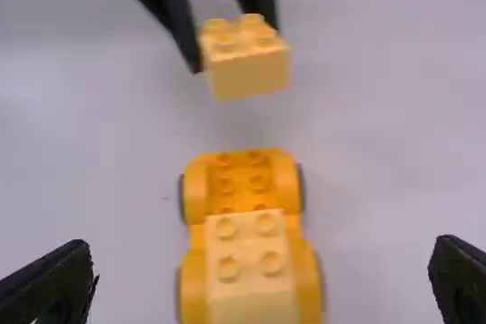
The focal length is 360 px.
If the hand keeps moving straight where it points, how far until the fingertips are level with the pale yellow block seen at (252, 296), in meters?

0.02

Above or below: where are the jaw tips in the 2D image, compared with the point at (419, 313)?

above

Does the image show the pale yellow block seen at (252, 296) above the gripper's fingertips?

no

